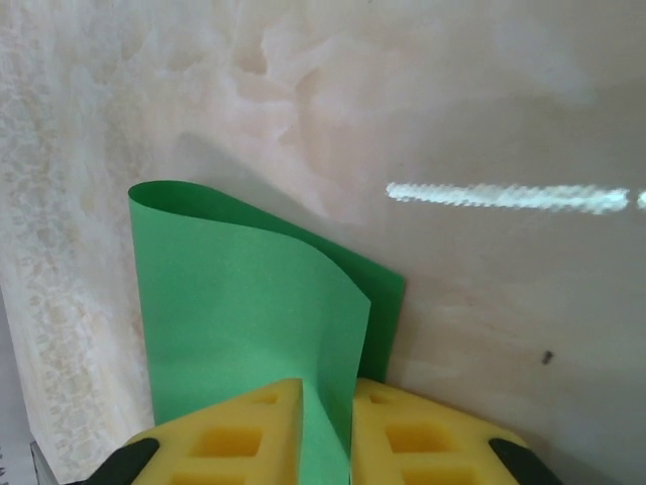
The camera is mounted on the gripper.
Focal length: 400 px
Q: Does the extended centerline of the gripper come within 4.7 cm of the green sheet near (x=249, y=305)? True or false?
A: True
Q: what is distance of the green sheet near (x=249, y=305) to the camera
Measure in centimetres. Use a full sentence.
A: The green sheet near (x=249, y=305) sits 11.0 cm from the camera.
